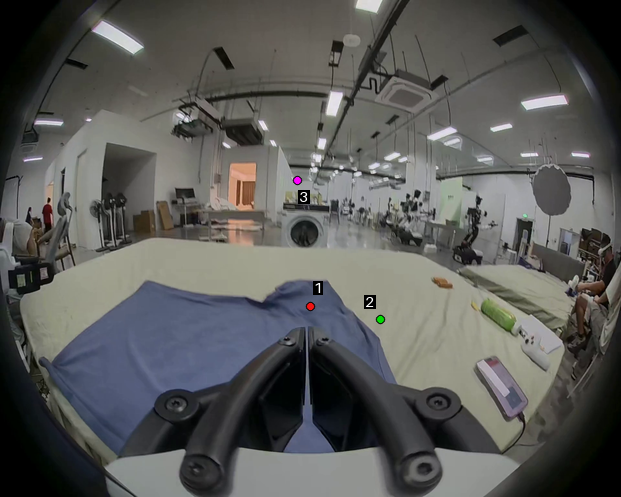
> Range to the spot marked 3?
8.45 m
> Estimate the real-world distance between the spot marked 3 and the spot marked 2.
8.77 m
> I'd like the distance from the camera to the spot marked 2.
0.44 m
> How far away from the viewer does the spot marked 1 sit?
0.46 m
